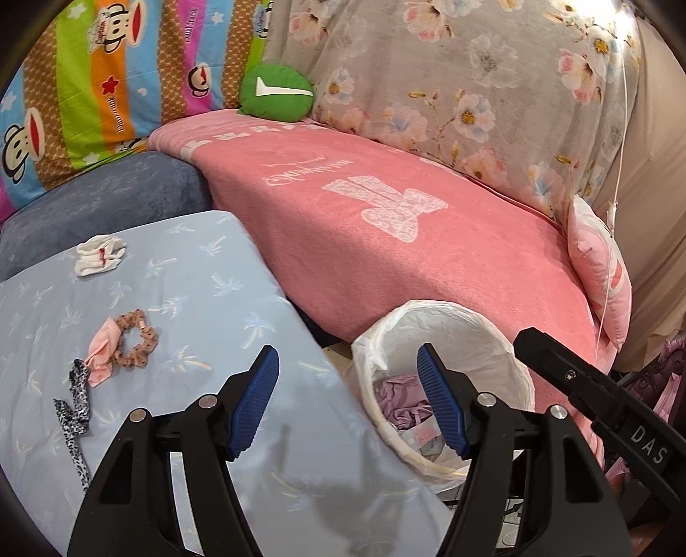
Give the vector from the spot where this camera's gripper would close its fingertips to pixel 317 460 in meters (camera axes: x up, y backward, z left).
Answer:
(-0.127, -0.066, 0.028)

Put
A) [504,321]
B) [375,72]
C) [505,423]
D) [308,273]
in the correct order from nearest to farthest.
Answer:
1. [505,423]
2. [504,321]
3. [308,273]
4. [375,72]

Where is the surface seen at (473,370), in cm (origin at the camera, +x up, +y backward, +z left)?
(-15.0, -38.4, -20.6)

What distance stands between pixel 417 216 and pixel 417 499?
478 millimetres

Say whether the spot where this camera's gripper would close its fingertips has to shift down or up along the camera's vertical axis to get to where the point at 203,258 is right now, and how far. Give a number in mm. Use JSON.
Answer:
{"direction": "up", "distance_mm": 68}

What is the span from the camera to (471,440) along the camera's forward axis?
0.063 m

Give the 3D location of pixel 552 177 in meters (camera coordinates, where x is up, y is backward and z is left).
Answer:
(0.360, -0.668, -0.710)

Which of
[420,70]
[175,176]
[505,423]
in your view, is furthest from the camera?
[420,70]

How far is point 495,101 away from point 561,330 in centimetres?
75.5

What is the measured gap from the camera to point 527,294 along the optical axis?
40.5 centimetres

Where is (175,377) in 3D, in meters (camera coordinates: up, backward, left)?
(-0.100, -0.216, 0.179)

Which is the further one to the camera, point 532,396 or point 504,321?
point 504,321

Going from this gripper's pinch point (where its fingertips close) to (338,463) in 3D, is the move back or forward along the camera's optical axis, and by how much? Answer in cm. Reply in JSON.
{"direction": "forward", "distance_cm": 6.7}

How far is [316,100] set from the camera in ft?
3.300

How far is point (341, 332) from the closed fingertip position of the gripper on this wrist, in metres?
0.382

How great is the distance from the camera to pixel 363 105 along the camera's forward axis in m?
0.922

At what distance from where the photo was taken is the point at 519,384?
11.58 inches

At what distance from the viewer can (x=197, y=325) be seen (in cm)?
26.9

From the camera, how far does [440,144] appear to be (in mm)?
854

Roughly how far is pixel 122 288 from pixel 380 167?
67.2 cm

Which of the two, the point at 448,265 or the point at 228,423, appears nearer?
the point at 228,423

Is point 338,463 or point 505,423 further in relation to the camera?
point 338,463

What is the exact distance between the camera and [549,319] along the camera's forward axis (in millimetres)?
366

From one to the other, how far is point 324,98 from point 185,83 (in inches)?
24.10

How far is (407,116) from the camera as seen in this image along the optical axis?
84.9cm

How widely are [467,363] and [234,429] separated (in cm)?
40.9

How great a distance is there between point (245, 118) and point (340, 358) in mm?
1010
